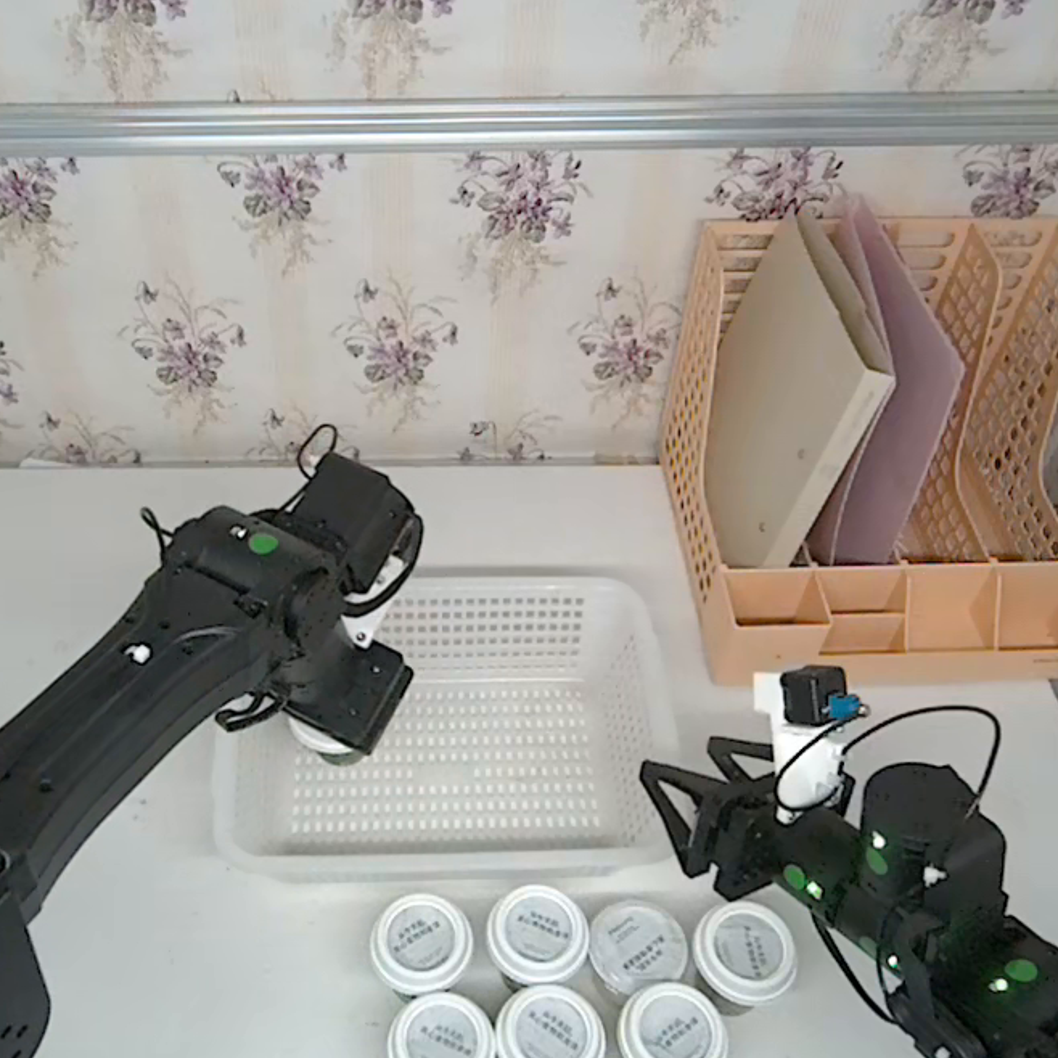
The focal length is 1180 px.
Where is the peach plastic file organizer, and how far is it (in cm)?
(859, 417), 90.1 cm
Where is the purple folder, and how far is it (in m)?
(865, 507), 1.054 m
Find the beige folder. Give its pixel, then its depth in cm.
(803, 336), 95.9 cm
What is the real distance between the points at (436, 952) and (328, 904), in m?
0.122
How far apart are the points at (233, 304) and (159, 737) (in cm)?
68.4
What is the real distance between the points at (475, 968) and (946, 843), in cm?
36.2
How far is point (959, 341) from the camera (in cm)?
108.2
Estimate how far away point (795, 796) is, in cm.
70.2
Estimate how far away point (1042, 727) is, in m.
1.040
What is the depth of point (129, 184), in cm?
104.3
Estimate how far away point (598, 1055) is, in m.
0.783
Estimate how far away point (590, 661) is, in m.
1.040
